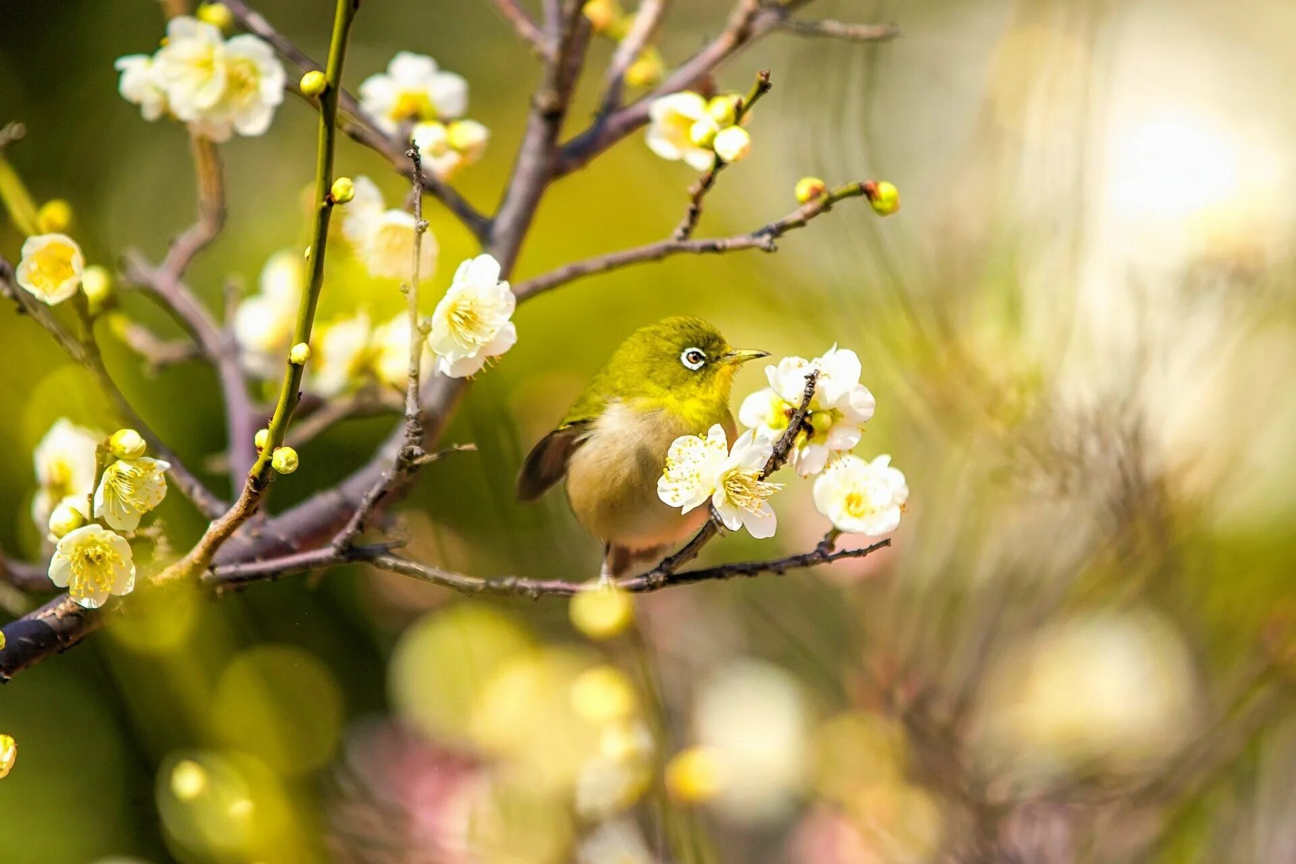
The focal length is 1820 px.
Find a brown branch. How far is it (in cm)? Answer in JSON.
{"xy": [515, 584], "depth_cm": 45.6}
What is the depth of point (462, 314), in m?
0.46
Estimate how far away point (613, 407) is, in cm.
59.2
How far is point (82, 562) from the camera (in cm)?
44.3
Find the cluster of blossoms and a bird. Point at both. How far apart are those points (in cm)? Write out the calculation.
Cluster of blossoms: at (810, 455), depth: about 45.6 cm
Bird: at (636, 435), depth: about 58.5 cm
Gap across the image: about 4.5 cm
Depth gap = 58.5 - 45.6 = 12.9 cm
Total distance = sqrt(gap across the image^2 + depth gap^2) = sqrt(4.5^2 + 12.9^2) = 13.7 cm
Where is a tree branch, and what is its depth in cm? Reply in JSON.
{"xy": [690, 245], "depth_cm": 50.8}
